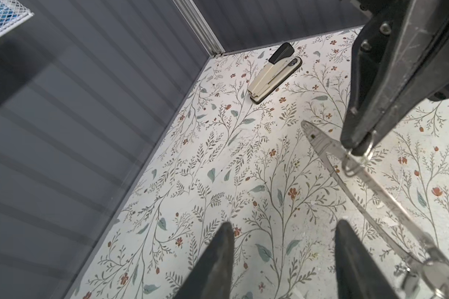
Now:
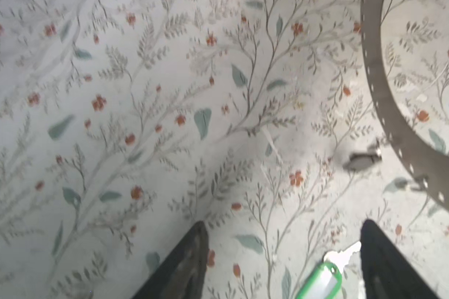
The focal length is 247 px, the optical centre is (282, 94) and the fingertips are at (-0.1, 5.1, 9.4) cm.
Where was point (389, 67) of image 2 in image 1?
[365, 192]
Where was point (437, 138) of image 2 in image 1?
[423, 233]
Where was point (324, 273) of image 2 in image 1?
out of view
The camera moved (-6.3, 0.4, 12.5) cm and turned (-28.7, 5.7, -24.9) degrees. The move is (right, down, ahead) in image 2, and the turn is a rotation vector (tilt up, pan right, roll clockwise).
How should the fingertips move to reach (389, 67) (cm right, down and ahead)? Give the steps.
Match in image 1: (365, 192)
Lens distortion: small
Corrected for the turn = (365, 192) rotated by (28.7, -5.7, 24.9) degrees = (315, 84)
Disparity in x = 315 - 389 = -74 px
Pixels from centre = 315 - 282 = 33 px
Depth = (focal length * move right - pixels from centre * move ahead) / disparity = (247 * (-6.3) - 33 * 12.5) / (-74) = (-1556.1 - 412.5) / (-74) = -1968.6 / (-74) = 26.6 cm
Right of the camera ≈ 11.6 cm
Down from the camera ≈ -2.7 cm
Offset = (right, down, depth) - fingertips = (11.6, -2.7, 26.6) - (-0.1, 5.1, 9.4) = (11.7, -7.8, 17.2) cm
Is that point where the fingertips would close? no
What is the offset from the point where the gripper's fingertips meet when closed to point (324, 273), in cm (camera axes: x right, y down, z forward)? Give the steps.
Match in image 1: out of view, so can't triangulate
Depth by eye ≈ 21.3 cm
Right of the camera ≈ 3.6 cm
Down from the camera ≈ 14.5 cm
Offset = (right, down, depth) - fingertips = (3.6, 14.5, 21.3) - (-0.1, 5.1, 9.4) = (3.7, 9.4, 11.9) cm
Is that point where the fingertips would close? no
